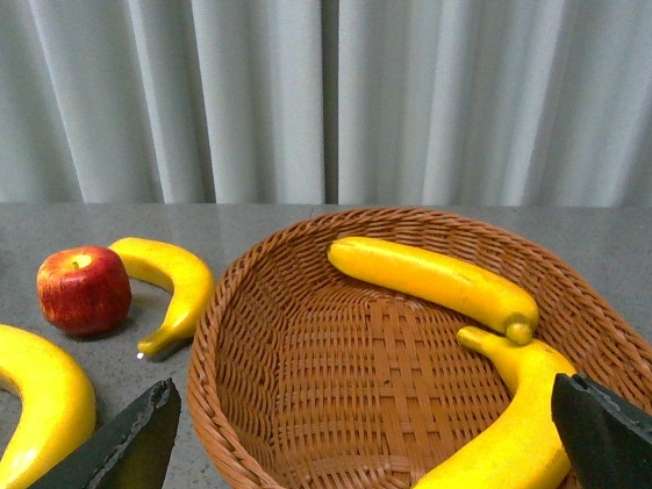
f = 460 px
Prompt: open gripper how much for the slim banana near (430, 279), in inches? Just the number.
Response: 1.6

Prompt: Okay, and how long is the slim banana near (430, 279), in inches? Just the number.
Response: 6.8

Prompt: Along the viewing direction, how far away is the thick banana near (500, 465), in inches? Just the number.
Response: 8.6

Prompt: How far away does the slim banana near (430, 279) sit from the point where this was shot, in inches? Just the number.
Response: 14.6

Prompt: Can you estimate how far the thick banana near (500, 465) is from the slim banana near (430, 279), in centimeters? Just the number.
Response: 17.8

